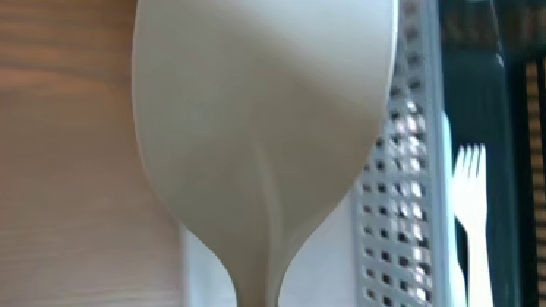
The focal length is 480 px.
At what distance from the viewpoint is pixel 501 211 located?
0.341m

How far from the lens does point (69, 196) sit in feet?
0.915

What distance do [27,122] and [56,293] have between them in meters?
0.104

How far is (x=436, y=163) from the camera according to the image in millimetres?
237

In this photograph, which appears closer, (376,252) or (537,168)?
(376,252)

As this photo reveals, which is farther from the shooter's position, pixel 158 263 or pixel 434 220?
pixel 158 263

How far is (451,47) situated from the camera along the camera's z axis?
340 mm

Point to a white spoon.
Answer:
(267, 72)

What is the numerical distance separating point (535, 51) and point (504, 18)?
0.109ft

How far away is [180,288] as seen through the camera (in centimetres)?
29.2

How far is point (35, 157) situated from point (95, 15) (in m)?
0.094

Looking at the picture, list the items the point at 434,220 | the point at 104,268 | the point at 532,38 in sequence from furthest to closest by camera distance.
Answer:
the point at 532,38
the point at 104,268
the point at 434,220

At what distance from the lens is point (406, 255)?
0.262m

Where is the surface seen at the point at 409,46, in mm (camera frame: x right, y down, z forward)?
(69, -55, 248)

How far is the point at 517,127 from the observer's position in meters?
0.341

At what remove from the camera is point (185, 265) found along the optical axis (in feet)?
0.962

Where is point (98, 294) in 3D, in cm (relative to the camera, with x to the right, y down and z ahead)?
(-10.6, 8.6, 28.0)

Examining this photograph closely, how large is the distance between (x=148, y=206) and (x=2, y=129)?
97mm
